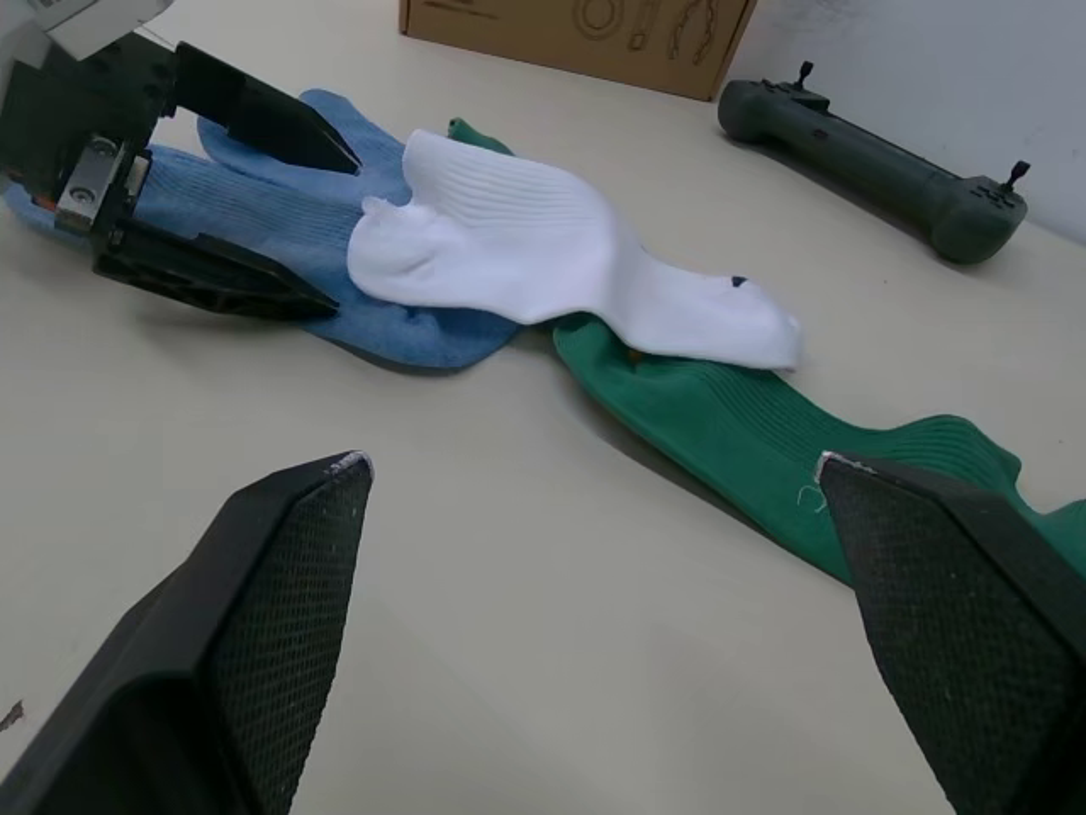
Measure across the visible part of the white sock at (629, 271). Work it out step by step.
True span ≈ 18.2 cm
Edges: (363, 205), (781, 310)
Apparent span = √((781 - 363)² + (310 - 205)²) = 431 px
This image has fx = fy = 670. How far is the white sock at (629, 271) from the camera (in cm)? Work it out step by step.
Distance = focal length × true span / apparent span = 670 × 18.2 / 431 = 28.3 cm
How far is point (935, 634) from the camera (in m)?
0.072
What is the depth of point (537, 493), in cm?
21.0
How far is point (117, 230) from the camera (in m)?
0.198
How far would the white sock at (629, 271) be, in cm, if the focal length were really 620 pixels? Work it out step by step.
Distance = focal length × true span / apparent span = 620 × 18.2 / 431 = 26.2 cm
